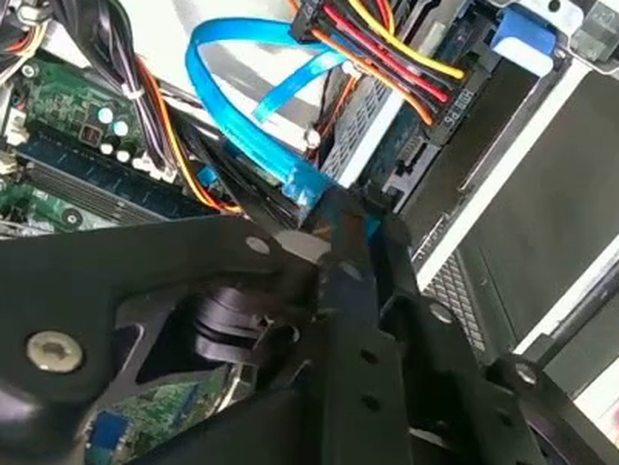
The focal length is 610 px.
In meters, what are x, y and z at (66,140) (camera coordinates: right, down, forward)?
(-0.127, -0.048, 0.324)

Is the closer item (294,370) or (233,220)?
(294,370)

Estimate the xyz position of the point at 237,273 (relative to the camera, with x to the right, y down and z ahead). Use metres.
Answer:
(-0.012, 0.007, 0.101)

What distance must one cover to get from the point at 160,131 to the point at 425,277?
0.137 m

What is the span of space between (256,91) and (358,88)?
9.3 centimetres

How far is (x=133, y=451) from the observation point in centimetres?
42.3

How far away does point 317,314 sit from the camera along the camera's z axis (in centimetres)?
10.0

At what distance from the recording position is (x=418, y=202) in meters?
0.191

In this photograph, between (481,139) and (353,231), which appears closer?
(353,231)

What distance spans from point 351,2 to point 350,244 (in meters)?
0.073

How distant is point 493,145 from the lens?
182 mm

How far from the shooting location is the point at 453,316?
0.416 ft

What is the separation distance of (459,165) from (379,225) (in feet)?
0.158

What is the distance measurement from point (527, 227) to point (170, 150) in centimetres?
16.4

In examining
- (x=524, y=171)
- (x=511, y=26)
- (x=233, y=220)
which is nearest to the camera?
(x=233, y=220)

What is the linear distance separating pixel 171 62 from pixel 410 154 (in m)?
0.184

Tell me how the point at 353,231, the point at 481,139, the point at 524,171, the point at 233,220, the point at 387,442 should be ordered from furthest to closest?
1. the point at 524,171
2. the point at 481,139
3. the point at 353,231
4. the point at 233,220
5. the point at 387,442

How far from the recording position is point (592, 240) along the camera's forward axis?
0.731 feet

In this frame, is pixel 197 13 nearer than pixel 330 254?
No

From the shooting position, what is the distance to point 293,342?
110mm

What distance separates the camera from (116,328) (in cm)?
8.3

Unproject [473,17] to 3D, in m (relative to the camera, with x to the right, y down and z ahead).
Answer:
(0.046, -0.060, 0.174)

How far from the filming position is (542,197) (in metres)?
0.272
